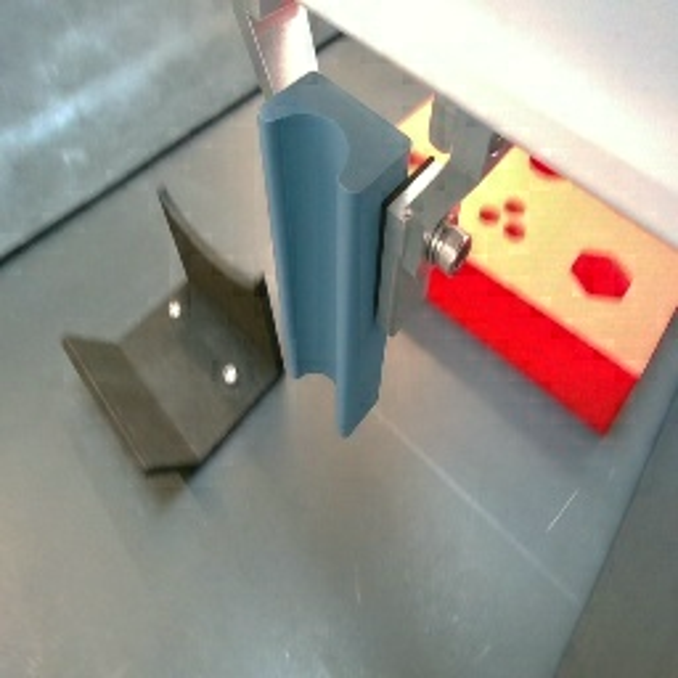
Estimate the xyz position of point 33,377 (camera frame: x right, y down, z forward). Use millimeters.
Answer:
(-238, 23, 327)

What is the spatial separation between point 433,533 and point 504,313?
118 mm

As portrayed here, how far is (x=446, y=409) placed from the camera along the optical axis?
11.02 inches

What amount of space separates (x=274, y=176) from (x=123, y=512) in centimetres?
21.7

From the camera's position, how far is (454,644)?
21.1 centimetres

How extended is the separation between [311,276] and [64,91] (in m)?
0.433

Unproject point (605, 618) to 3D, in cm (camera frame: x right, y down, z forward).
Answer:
(13.2, 10.1, 19.8)

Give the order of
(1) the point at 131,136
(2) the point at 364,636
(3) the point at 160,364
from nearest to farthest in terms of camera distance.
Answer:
(2) the point at 364,636 → (3) the point at 160,364 → (1) the point at 131,136

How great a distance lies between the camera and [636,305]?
0.245 metres

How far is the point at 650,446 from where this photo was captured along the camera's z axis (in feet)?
0.833

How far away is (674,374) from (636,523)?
0.342 ft

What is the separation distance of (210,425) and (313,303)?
0.515ft

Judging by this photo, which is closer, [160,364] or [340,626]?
[340,626]

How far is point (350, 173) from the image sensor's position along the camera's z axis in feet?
0.350

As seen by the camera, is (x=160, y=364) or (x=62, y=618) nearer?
(x=62, y=618)

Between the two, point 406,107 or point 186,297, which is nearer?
point 186,297

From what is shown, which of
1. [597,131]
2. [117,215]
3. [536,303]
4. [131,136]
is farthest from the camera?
[131,136]

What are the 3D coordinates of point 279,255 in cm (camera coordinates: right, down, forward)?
(-1.8, -2.2, 14.3)

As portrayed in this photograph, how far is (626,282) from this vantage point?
0.259m

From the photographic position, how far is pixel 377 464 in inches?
10.43

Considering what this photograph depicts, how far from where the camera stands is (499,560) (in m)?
0.230

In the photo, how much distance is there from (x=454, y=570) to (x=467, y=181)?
182 mm

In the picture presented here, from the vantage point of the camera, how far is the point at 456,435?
27.0 centimetres
